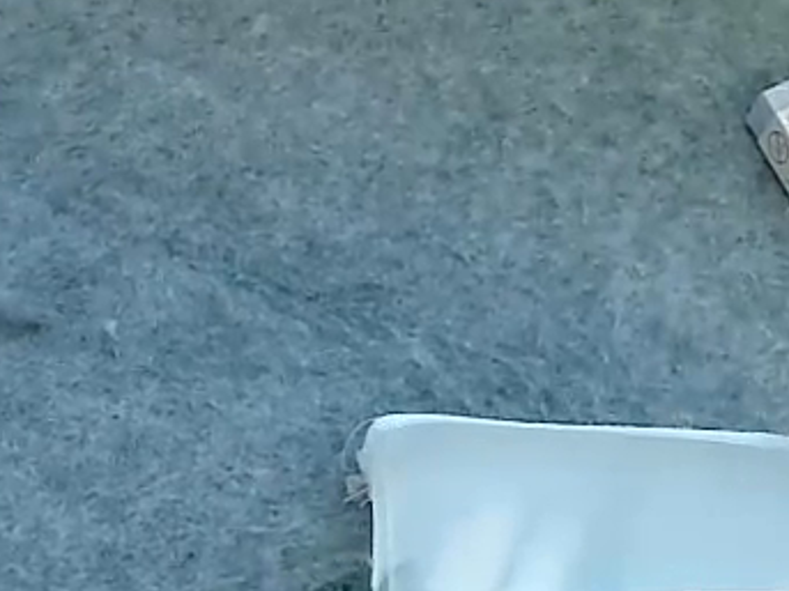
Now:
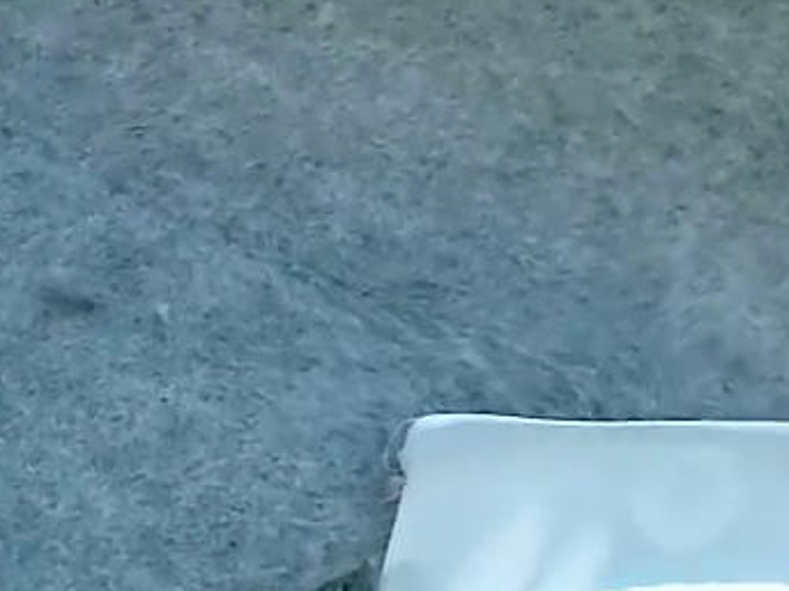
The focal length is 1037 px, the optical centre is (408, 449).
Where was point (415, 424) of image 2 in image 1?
[372, 426]
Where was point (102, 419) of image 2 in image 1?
[55, 439]
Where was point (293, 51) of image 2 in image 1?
[227, 63]
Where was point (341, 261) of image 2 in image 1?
[285, 267]
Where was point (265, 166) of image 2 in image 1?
[207, 179]
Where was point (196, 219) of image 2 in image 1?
[140, 235]
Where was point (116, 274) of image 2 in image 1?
[61, 295]
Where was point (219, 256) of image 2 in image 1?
[163, 270]
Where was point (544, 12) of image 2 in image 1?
[474, 11]
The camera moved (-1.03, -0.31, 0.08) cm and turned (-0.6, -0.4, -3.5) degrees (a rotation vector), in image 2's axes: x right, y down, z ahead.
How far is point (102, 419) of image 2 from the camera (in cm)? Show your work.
In image 1: (55, 439)
Lens distortion: small
With the camera's turn undone = (55, 439) rotated by (0.6, 0.4, 3.5) degrees = (65, 407)
Parallax in x = 65 - 102 = -37 px
Pixels from centre = 65 - 408 = -343 px
Depth = (focal length * move right - pixels from centre * move ahead) / parallax = (1037 * (-1.03) - (-343) * 0.08) / (-37) = (-1068.11 - (-27.44)) / (-37) = -1040.67 / (-37) = 28.1 cm
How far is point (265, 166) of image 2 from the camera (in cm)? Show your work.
In image 1: (207, 179)
Lens distortion: small
With the camera's turn undone = (207, 179) rotated by (0.6, 0.4, 3.5) degrees = (231, 156)
Parallax in x = 231 - 265 = -34 px
Pixels from centre = 231 - 408 = -177 px
Depth = (focal length * move right - pixels from centre * move ahead) / parallax = (1037 * (-1.03) - (-177) * 0.08) / (-34) = (-1068.11 - (-14.16)) / (-34) = -1053.95 / (-34) = 31.0 cm
